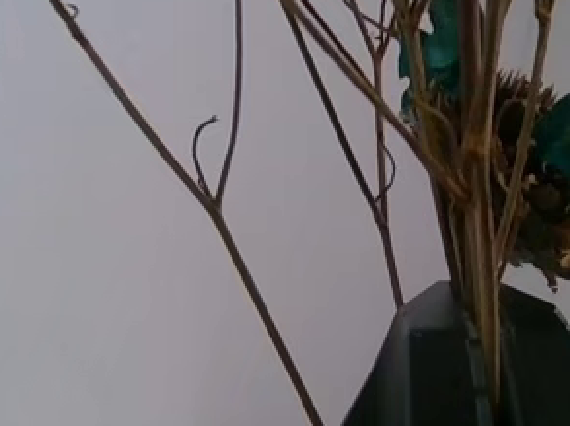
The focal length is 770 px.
pixel (x=483, y=279) observed depth (cm):
8.4
est. distance pixel (x=483, y=279) to pixel (x=14, y=415) (cm):
66.6
est. distance pixel (x=465, y=160) to pixel (x=487, y=211) (cm):
0.8
pixel (x=139, y=409) z-depth (cm):
82.1
pixel (x=14, y=415) depth estimate (cm):
67.9
pixel (x=479, y=179) distance to camera (cm):
8.8
Euclidean pixel (x=139, y=409)–pixel (x=479, y=179) (cm):
78.2
